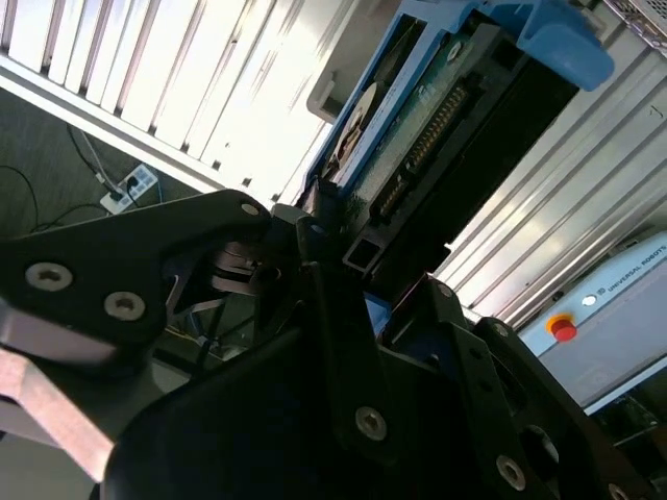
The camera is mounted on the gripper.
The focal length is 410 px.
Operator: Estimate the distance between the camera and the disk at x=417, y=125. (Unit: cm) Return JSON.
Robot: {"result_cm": 11.1}
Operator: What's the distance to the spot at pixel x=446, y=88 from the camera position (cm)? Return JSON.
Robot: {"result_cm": 10.3}
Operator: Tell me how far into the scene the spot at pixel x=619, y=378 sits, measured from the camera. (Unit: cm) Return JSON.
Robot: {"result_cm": 61.9}
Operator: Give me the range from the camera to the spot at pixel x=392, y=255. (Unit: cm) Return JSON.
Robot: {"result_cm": 12.2}
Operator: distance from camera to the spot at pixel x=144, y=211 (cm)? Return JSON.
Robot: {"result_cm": 9.3}
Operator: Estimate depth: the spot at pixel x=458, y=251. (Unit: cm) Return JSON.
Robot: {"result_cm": 54.5}
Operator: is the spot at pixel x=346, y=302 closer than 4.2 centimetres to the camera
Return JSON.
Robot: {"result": false}
